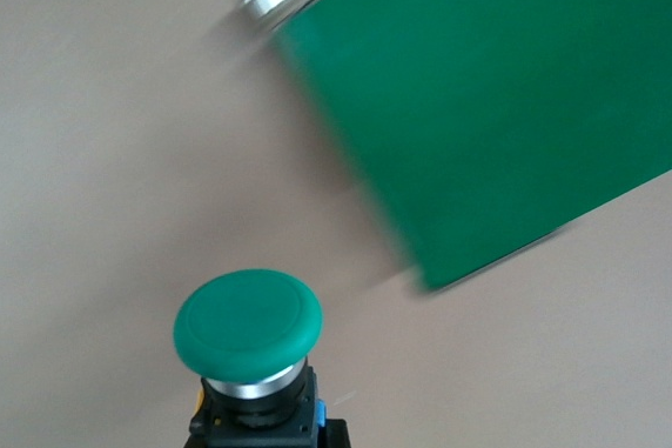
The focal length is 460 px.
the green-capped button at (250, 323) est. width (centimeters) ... 4
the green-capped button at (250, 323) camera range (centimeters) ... 11
